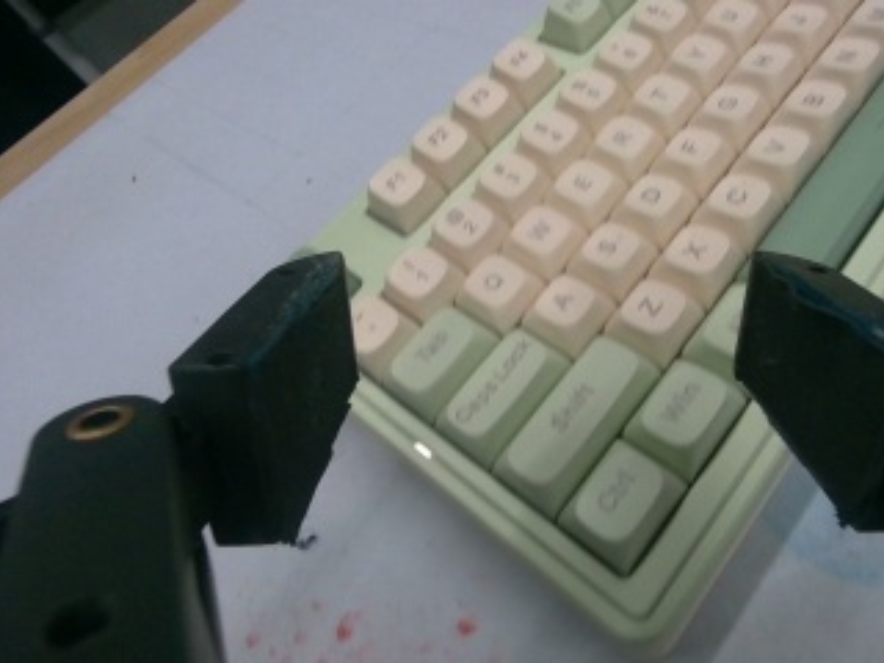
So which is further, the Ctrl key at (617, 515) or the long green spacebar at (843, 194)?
The long green spacebar.
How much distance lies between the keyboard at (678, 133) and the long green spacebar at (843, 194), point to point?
5 centimeters.
